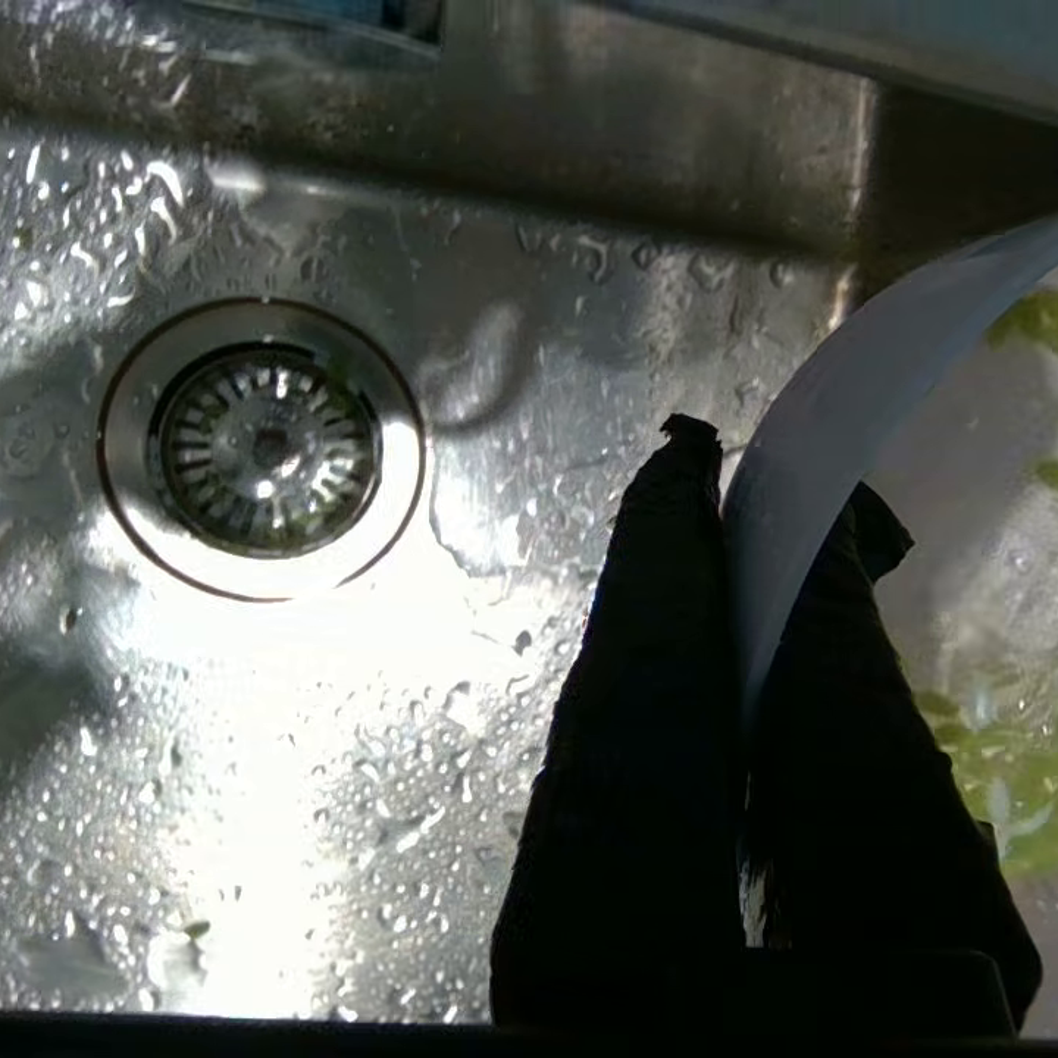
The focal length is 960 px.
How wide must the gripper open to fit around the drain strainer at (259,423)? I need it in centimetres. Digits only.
11.6

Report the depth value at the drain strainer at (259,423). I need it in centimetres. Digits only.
36.3

